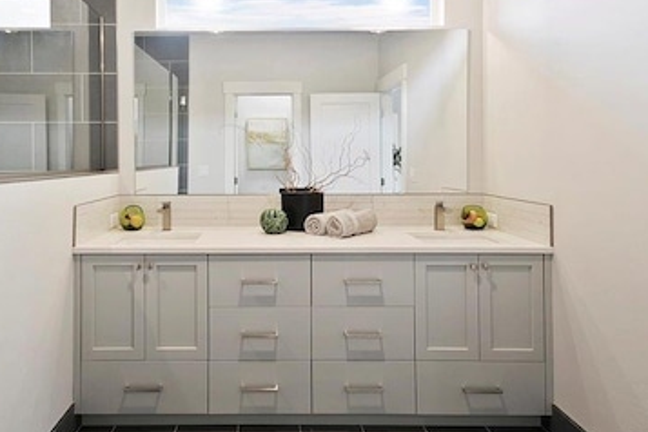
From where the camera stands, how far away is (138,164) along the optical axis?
269 cm

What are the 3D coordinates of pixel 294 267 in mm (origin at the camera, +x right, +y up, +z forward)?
(-144, -223, 2214)

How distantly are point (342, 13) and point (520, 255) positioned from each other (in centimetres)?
158

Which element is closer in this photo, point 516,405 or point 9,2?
point 9,2

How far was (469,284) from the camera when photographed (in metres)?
2.31

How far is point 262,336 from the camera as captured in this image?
7.22ft

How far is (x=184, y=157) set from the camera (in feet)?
8.81

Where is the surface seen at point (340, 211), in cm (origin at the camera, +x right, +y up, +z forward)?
(7, 3, 256)

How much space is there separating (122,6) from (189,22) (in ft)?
1.30

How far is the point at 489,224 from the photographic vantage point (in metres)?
2.83

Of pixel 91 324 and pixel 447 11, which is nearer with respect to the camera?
pixel 91 324

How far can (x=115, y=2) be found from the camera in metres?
2.51

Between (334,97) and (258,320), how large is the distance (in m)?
1.31

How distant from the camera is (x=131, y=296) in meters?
2.14

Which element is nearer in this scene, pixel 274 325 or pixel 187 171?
pixel 274 325

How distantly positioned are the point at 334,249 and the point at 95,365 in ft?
3.90

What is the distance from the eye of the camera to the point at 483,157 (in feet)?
9.48

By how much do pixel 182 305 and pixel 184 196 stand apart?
30.0 inches

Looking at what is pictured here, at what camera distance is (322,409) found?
227cm

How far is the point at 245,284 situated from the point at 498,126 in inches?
62.9

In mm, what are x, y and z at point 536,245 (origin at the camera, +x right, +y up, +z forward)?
(944, -119, 2360)
